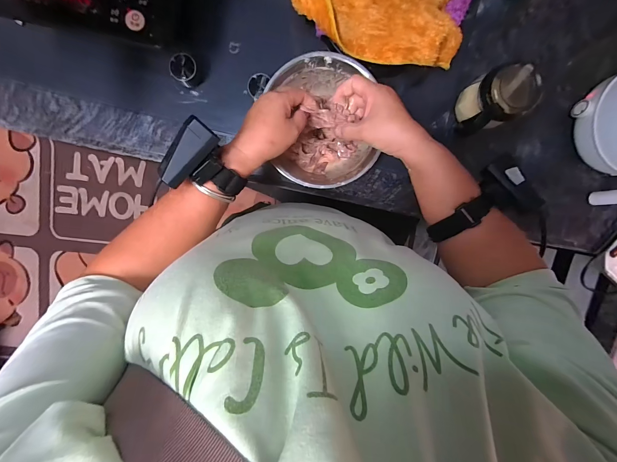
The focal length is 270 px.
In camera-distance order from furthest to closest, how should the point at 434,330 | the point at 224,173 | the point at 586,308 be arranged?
1. the point at 586,308
2. the point at 224,173
3. the point at 434,330

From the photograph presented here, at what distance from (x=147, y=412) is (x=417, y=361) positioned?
15.3 cm

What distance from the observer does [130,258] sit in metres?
0.270

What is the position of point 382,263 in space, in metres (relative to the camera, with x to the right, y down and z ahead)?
(0.064, 0.028, 0.238)

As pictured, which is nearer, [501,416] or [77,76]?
[501,416]

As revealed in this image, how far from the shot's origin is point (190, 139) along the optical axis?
262 mm

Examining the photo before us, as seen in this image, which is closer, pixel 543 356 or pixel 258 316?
pixel 258 316

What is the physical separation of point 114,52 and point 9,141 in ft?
4.303

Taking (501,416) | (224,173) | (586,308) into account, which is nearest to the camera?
(501,416)

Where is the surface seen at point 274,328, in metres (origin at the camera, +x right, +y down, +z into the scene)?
(-0.021, 0.062, 0.174)

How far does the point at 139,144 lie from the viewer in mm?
456

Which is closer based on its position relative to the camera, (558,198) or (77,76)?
(77,76)

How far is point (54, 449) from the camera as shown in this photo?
0.116 m

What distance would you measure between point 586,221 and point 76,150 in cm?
172.7

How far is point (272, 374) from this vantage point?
0.500ft

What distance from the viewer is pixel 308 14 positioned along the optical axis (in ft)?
1.211

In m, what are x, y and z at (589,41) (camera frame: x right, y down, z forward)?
(0.460, -0.311, 0.447)

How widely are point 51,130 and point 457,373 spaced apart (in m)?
0.632

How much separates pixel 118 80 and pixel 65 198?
1145 millimetres

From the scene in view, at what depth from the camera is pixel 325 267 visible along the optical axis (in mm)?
243

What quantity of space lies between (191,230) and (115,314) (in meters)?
0.105

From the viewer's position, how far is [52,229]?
1.248m

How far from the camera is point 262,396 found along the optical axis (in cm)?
14.2
